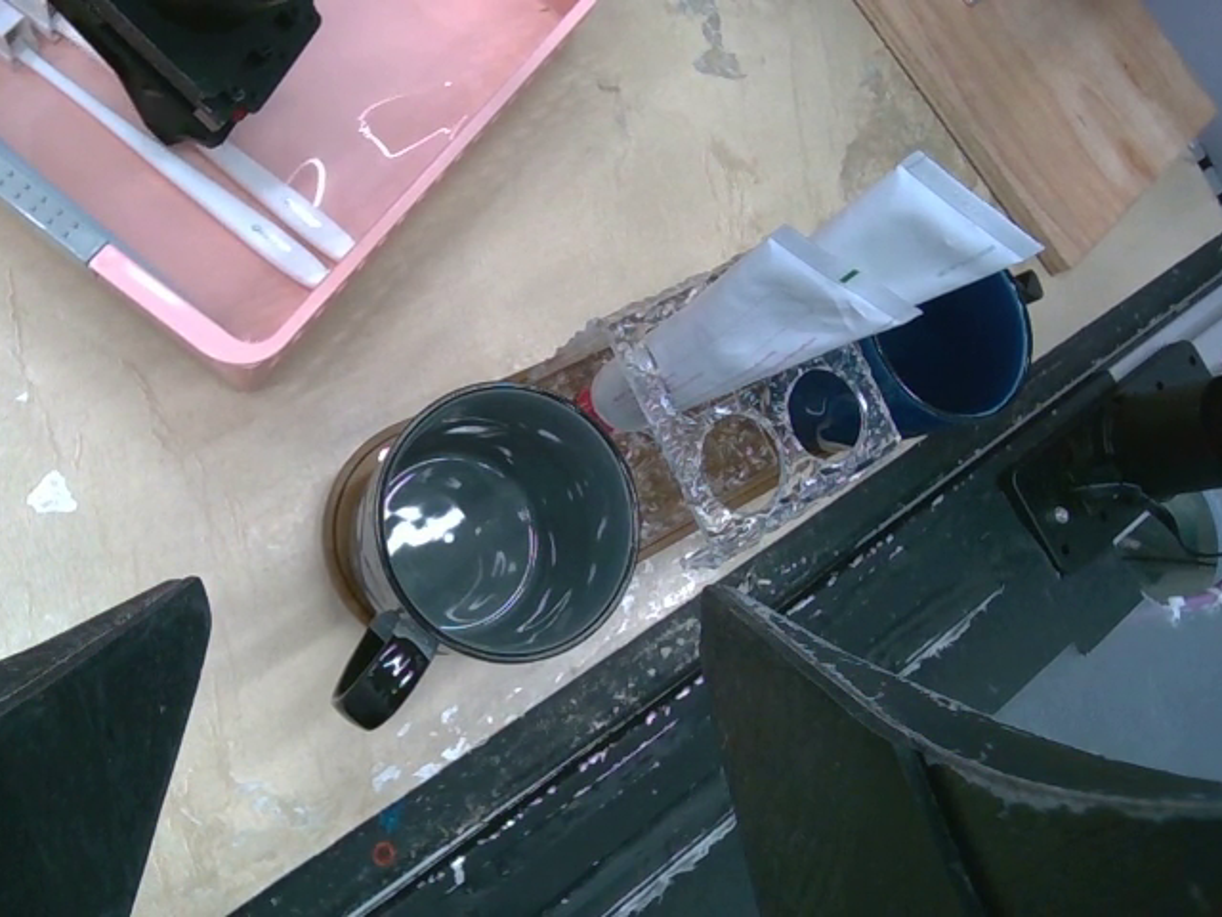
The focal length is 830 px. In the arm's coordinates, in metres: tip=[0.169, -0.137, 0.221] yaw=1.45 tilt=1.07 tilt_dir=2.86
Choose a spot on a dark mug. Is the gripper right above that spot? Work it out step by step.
Dark mug: pixel (495, 553)
Spot straight below the gripper: (326, 619)
Error right in the picture ≈ 0.065 m
Error up in the picture ≈ 0.027 m
Picture right, in the arm's axes = (cos(yaw), sin(yaw)) = (cos(1.45), sin(1.45)) = (0.121, 0.993)
Picture up, in the arm's axes = (-sin(yaw), cos(yaw)) = (-0.993, 0.121)
Move = error right × picture right + error up × picture up = 0.065 × (0.121, 0.993) + 0.027 × (-0.993, 0.121) = (-0.019, 0.068) m
New position = tip + move = (0.169, -0.137) + (-0.019, 0.068) = (0.150, -0.069) m
Length of the move = √((-0.019)² + 0.068²) = 0.071 m
Lined up (within 0.02 m)? 0.071 ≥ 0.02, so no
